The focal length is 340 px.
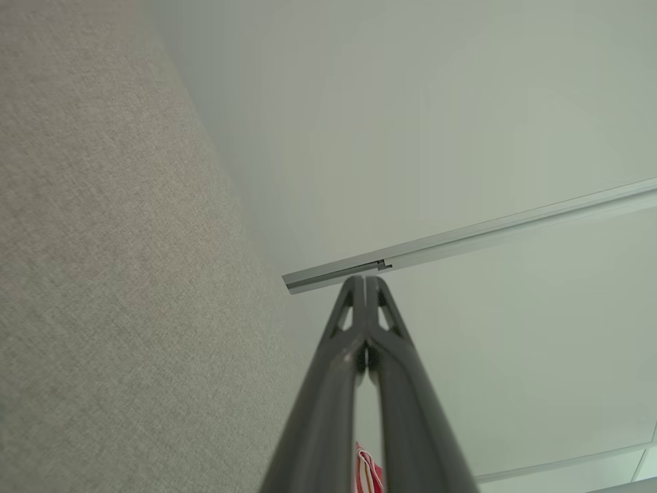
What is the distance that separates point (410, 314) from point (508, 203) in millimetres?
360

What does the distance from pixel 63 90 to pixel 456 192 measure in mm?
636

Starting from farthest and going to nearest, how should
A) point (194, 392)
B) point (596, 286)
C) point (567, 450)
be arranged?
point (567, 450), point (596, 286), point (194, 392)

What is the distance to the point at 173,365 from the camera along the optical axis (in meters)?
0.223

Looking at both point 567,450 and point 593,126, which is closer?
point 593,126

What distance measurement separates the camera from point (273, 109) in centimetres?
63.3

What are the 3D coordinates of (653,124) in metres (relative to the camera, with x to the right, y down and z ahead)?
(0.649, -0.250, 0.583)

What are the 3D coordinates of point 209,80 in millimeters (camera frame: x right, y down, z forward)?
(-204, -287, 615)

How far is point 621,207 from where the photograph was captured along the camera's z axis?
2.160 feet

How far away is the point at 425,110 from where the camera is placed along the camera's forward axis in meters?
0.614

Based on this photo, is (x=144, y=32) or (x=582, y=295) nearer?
(x=144, y=32)

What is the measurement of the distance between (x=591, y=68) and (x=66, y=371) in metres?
0.813

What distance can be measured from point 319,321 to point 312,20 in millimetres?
641

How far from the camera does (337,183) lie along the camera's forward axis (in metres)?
0.691

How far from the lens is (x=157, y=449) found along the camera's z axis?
19.3 cm

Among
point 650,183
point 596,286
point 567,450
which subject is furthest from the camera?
point 567,450

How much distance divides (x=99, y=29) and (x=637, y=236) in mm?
1002

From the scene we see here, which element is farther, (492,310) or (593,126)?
(492,310)

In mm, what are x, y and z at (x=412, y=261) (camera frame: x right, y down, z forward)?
(199, 35, 774)

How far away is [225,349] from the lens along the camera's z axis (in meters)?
0.279

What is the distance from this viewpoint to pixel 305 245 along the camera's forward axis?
76.5cm

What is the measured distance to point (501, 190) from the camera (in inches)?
26.56

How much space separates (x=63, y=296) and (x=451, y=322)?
834 millimetres
